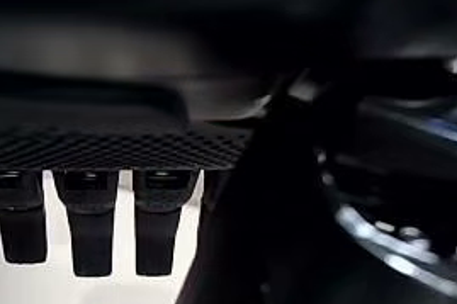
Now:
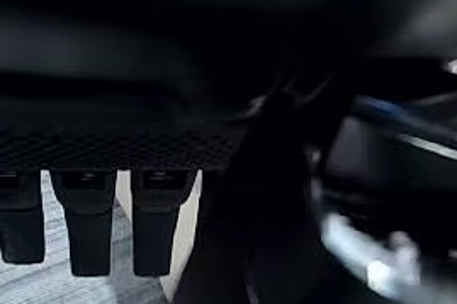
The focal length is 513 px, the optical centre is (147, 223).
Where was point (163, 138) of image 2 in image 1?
on the gripper
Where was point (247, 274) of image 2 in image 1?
on the gripper
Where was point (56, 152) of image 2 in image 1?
on the gripper
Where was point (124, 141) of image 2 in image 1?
on the gripper
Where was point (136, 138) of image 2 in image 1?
on the gripper
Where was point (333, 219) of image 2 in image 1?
moved
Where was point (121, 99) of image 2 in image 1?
on the gripper
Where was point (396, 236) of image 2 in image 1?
on the gripper
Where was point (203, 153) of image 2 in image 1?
on the gripper
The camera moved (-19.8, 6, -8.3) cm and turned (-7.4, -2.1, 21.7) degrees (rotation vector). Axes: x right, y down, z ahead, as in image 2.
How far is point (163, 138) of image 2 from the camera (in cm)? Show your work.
In image 1: it moves with the camera, so can't triangulate
Depth by eye ≈ 7.7 cm
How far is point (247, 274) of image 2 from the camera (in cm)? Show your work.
In image 1: it moves with the camera, so can't triangulate
Depth by eye ≈ 6.7 cm
